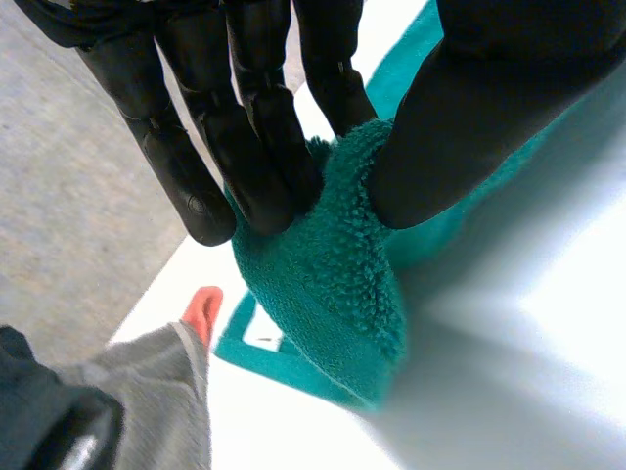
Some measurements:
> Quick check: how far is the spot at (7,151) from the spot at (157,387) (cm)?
51.1 cm
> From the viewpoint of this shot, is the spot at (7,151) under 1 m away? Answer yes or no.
yes
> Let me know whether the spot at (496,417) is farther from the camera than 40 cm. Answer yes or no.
no
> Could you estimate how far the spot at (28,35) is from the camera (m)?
0.582 m
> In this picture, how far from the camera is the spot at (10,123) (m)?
0.576 m
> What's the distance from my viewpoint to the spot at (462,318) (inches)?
8.2 in
